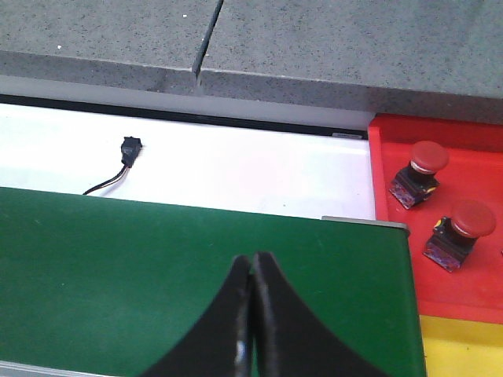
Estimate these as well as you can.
1. Operator question: how far should I jog the arm left/right and up/down to center on the yellow tray at pixel (x=461, y=349)? I need it in mm. Count right and down as positive.
(+188, +196)
2. Is the red tray at pixel (x=468, y=294) rightward of where the gripper currently is? Yes or no?
Yes.
3. Give the depth of the glossy green conveyor belt relative to the camera. I need it in mm.
318
4. Teleop check: in the wrist view, should I jog up or down to line up with the red tray at pixel (x=468, y=294), and how far? I need it in mm. Positive means down.
+169
5. sideways move needed to align with the glossy green conveyor belt? I need it in mm. Count right as positive.
-120
6. How far is it, along the gripper's heading, from the fingertips to the red tray at pixel (x=468, y=294)? I need it in mm.
223
7. how far in front of the tool tip is the yellow tray at pixel (x=461, y=349), along the approach
I need it in mm.
180
8. What's the distance from my viewpoint to the red button at pixel (x=474, y=219)? I need it in mm.
346
